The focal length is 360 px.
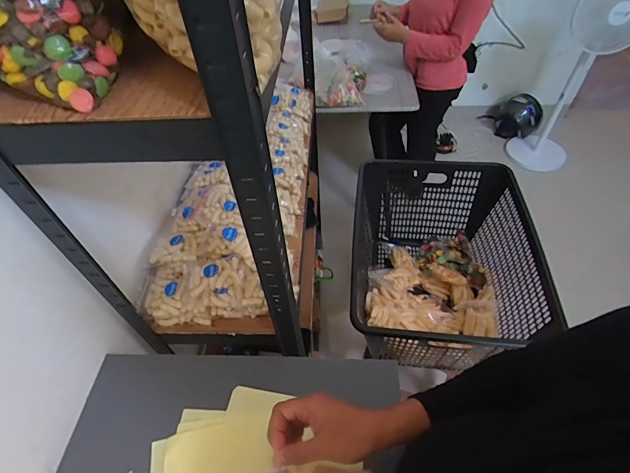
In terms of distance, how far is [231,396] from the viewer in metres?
0.561

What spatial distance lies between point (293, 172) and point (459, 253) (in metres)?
0.582

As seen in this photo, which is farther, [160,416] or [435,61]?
[435,61]

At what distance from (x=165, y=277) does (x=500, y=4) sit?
1.399m

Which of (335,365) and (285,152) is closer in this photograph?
(335,365)

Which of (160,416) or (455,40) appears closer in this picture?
(160,416)

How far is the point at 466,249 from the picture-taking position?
1125 mm

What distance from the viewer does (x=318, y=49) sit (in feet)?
3.861

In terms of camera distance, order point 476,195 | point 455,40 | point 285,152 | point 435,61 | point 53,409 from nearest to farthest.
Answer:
point 53,409
point 285,152
point 476,195
point 455,40
point 435,61

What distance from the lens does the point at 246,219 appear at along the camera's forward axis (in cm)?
43.1

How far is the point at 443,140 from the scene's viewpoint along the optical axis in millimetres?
2096

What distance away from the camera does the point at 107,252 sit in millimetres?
614

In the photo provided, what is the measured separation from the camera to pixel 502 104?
7.680 ft

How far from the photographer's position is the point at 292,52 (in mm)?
1478

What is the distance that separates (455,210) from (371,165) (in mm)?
315

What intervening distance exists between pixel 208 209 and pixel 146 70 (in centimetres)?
38.4

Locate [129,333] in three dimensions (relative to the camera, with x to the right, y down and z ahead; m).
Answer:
(-0.348, 0.182, 0.682)

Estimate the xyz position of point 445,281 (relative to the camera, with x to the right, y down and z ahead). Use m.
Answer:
(0.369, 0.127, 1.034)

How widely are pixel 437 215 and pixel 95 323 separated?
954 mm

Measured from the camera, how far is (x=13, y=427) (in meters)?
0.451

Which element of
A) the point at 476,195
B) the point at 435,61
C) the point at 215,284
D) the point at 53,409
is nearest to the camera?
the point at 53,409

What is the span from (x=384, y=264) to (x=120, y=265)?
2.477 feet

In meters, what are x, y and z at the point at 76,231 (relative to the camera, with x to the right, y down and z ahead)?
(-0.344, -0.008, 0.526)
